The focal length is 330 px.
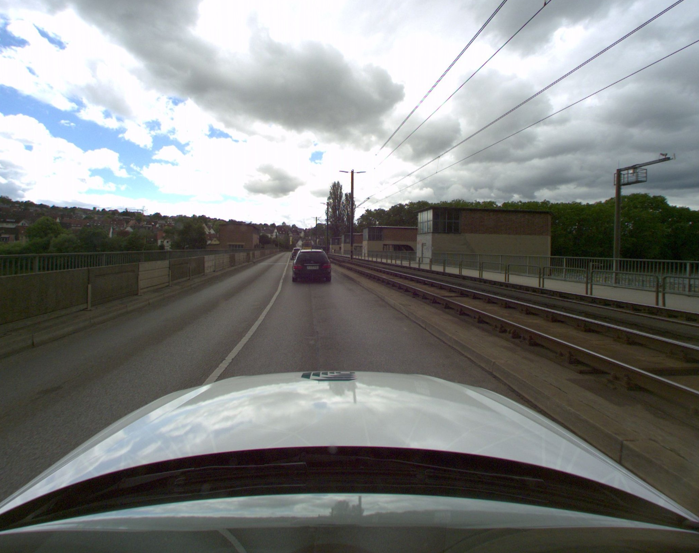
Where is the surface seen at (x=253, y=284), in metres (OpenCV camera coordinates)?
(-4.08, 0.32, 13.60)

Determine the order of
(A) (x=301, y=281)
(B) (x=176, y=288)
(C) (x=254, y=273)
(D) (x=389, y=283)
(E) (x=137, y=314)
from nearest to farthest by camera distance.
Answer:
(E) (x=137, y=314) → (B) (x=176, y=288) → (D) (x=389, y=283) → (A) (x=301, y=281) → (C) (x=254, y=273)

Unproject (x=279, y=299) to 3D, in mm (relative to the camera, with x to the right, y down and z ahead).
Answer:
(-2127, 664, 9804)

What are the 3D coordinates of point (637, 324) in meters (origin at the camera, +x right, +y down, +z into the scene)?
(4.84, 0.77, 6.07)

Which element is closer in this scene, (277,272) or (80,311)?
(80,311)

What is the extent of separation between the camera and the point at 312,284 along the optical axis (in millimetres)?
13724

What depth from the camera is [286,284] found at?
13775 millimetres

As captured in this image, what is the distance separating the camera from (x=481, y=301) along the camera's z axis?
9368 mm

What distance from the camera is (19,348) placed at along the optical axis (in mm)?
4687

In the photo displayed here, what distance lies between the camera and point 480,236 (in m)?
32.8

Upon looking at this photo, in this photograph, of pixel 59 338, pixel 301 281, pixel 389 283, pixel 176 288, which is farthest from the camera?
pixel 301 281

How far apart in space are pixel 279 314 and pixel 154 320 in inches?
107

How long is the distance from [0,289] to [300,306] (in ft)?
18.8

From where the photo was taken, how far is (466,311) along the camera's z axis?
7.38m

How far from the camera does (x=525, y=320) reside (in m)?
6.94

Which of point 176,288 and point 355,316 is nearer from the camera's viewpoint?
point 355,316

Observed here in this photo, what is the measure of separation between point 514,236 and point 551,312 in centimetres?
2923

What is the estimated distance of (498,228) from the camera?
108ft

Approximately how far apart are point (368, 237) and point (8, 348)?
2185 inches

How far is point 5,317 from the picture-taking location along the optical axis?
488 cm

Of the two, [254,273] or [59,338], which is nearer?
[59,338]

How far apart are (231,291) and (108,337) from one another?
5819 mm

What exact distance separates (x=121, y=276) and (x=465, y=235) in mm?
30050
